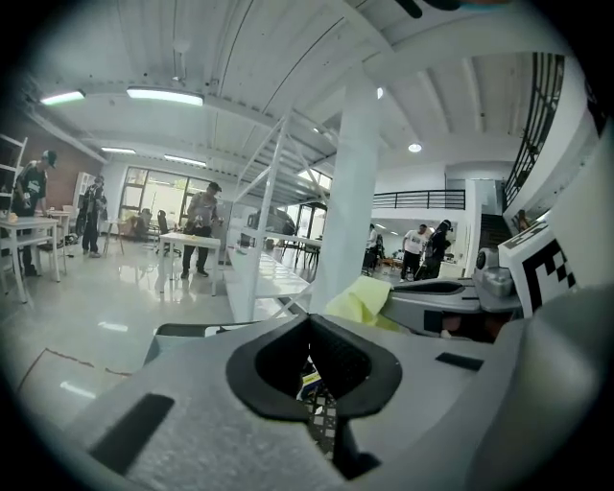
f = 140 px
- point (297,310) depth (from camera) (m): 1.5
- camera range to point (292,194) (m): 1.4
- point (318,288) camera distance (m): 1.0
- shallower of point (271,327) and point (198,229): point (271,327)
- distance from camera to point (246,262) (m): 1.6
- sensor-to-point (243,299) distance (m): 1.6
